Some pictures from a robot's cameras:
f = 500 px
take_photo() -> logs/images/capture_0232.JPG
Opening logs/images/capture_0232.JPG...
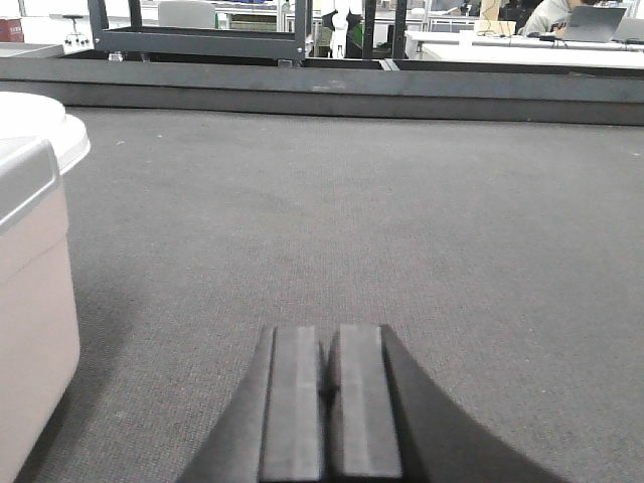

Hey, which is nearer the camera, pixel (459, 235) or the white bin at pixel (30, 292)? The white bin at pixel (30, 292)
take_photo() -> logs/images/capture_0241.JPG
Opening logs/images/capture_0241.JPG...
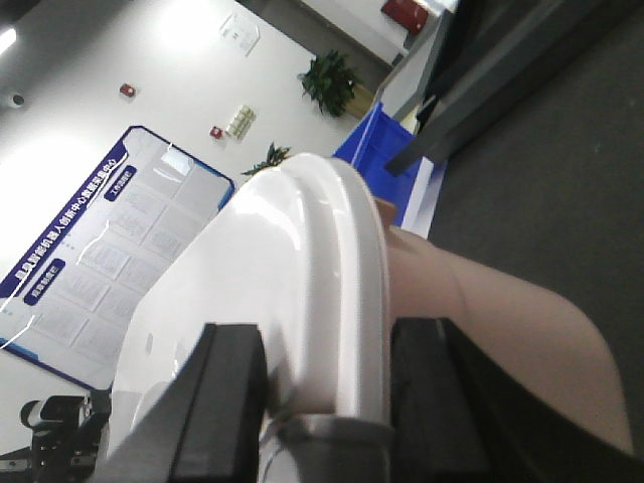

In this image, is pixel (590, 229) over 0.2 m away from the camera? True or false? True
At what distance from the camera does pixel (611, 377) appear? Approx. 0.256 m
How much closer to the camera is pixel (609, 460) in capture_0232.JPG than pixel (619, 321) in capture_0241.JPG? 0.161 m
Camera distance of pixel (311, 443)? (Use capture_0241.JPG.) Approx. 0.098 m
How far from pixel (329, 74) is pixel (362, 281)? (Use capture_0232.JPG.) Approx. 0.558 m
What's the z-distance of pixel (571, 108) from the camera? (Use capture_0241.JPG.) Approx. 0.651 m
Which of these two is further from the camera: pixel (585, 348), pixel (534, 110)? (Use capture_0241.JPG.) Pixel (534, 110)
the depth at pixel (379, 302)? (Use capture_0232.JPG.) Approx. 0.377 m
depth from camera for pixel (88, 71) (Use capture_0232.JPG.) Approx. 0.871 m
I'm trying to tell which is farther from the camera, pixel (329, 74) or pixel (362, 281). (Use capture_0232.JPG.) Pixel (329, 74)
